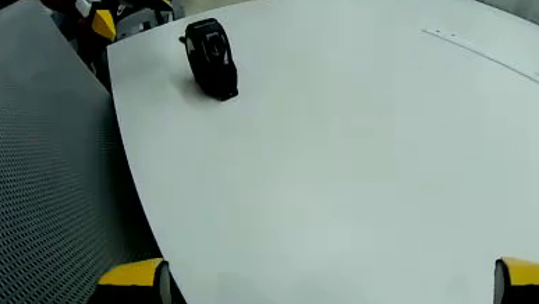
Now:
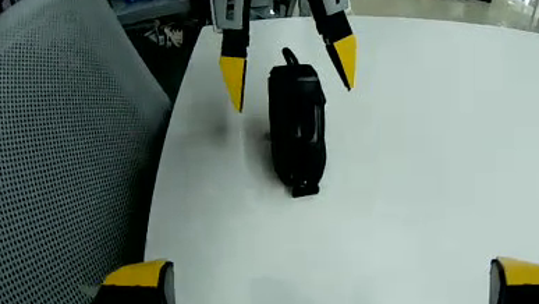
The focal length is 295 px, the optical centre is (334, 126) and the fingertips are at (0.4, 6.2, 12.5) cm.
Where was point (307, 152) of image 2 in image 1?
[222, 72]
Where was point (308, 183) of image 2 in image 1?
[227, 89]
